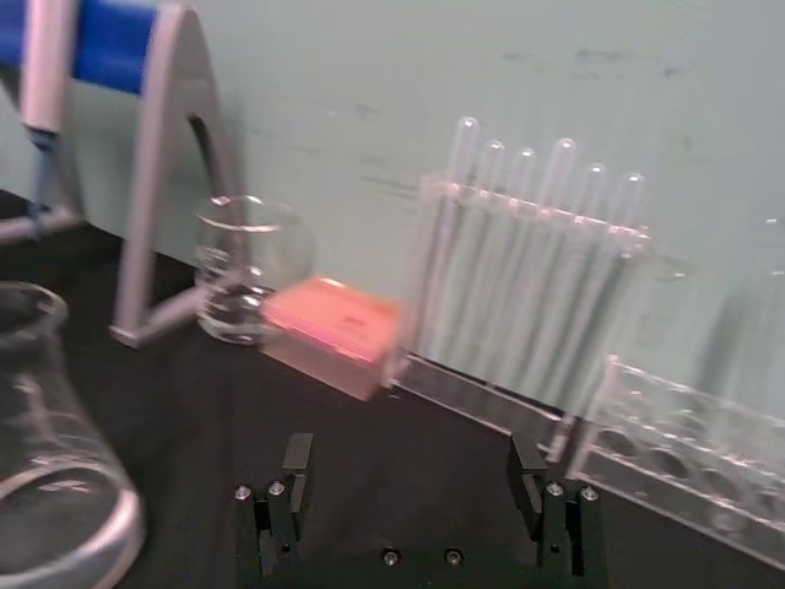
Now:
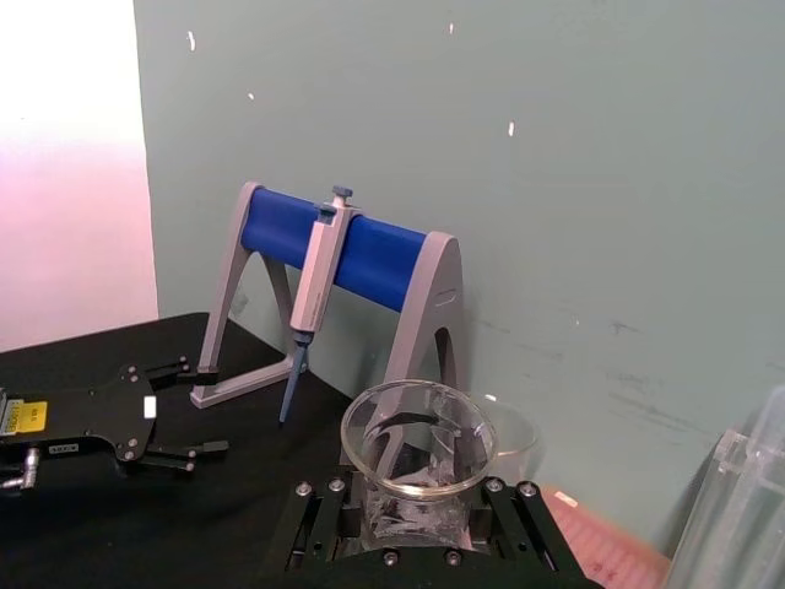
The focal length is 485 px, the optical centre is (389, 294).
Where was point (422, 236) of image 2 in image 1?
[156, 8]
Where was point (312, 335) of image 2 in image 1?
[52, 137]
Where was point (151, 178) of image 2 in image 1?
out of view
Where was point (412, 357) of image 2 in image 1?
[159, 138]
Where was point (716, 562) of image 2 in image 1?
[446, 307]
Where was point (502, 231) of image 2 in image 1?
[256, 24]
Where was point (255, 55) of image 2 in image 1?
out of view
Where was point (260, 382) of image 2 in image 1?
[22, 230]
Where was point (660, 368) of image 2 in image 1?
[397, 143]
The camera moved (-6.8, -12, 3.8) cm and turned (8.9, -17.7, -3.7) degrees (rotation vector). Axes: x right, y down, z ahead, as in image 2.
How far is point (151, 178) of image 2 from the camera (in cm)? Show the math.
In image 1: out of view, so can't triangulate
Estimated depth ≈ 99.7 cm
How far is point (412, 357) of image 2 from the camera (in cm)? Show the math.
In image 1: (159, 138)
Lens distortion: small
Without the rotation = (159, 138) rotated by (-8.9, 17.7, 3.7) degrees = (335, 220)
Shift in y = 220 − 357 = -137 px
Pixels from centre = 220 − 294 = -74 px
Depth = (focal length × move down − pixels from centre × move ahead) ÷ shift = (485 × (-12) − (-74) × 3.8) ÷ (-137) = (-5820 − (-281.2)) ÷ (-137) = -5538.8 ÷ (-137) = 40.4 cm
